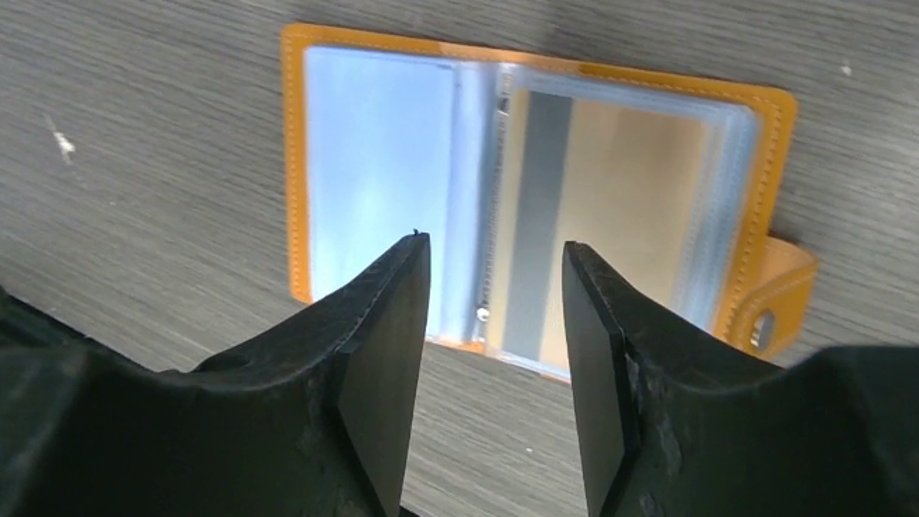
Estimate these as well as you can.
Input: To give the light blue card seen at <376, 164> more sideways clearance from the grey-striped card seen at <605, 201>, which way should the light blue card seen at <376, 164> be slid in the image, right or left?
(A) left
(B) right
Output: A
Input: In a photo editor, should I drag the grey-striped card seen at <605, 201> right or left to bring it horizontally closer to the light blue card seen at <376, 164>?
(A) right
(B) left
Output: B
